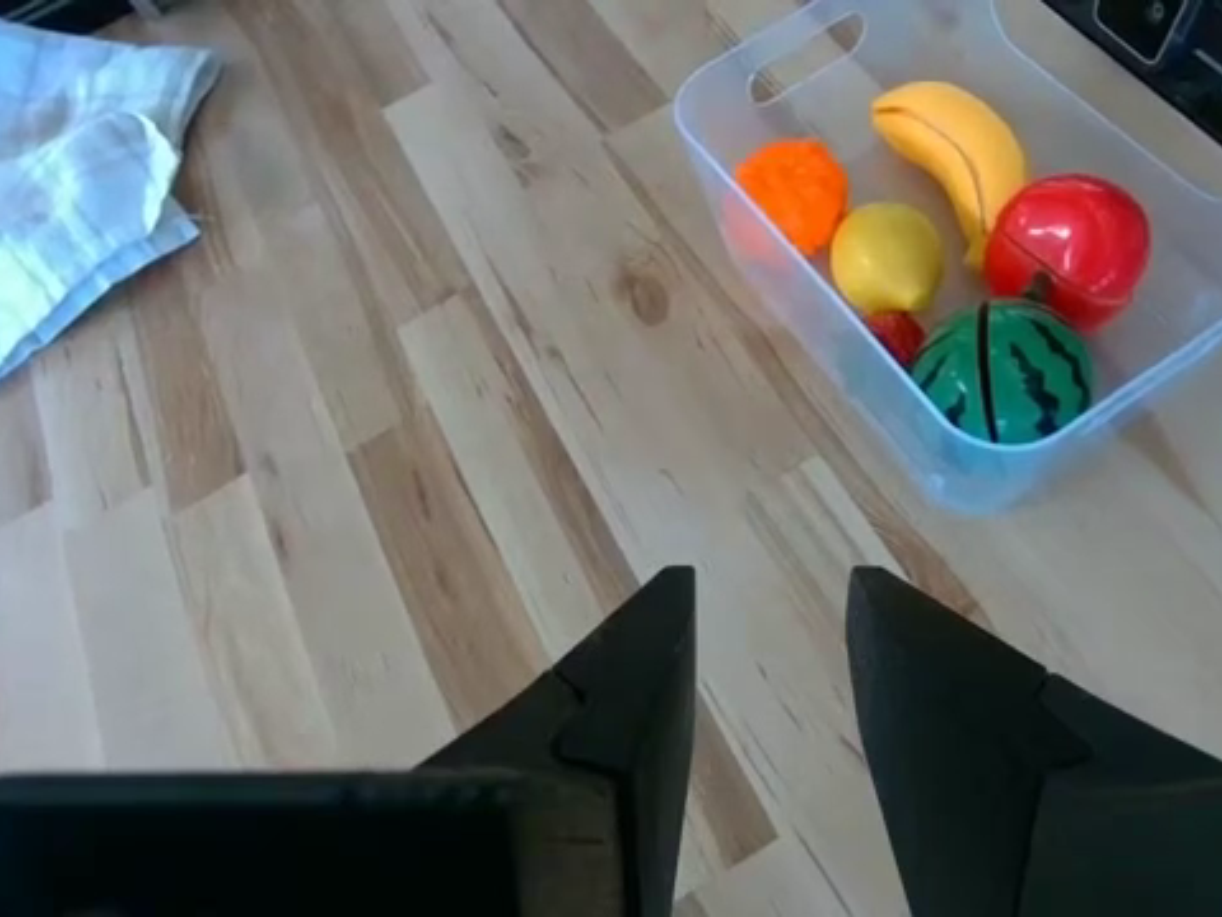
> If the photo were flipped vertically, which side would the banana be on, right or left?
Right
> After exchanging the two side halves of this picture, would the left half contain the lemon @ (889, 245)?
Yes
